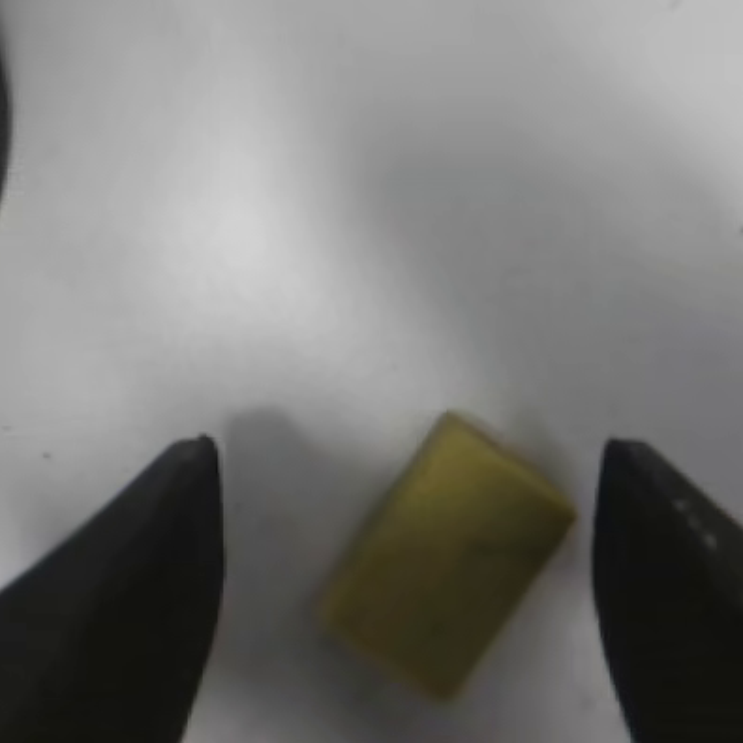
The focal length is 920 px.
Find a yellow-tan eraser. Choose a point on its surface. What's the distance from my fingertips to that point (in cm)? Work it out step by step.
Where the fingertips would meet: at (408, 528), depth ≈ 12.0 cm
Yellow-tan eraser: at (447, 556), depth ≈ 12.9 cm
Ahead = object depth - fingertip depth = 12.9 - 12.0 = 0.9 cm
Right of the fingertips ≈ 0.6 cm
Down from the fingertips ≈ 0.7 cm
Total distance = √(ahead² + right² + down²) = √(0.9² + 0.6² + 0.7²) = 1.3 cm
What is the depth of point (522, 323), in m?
0.139
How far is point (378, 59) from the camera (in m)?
0.137
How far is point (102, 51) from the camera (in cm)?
13.6
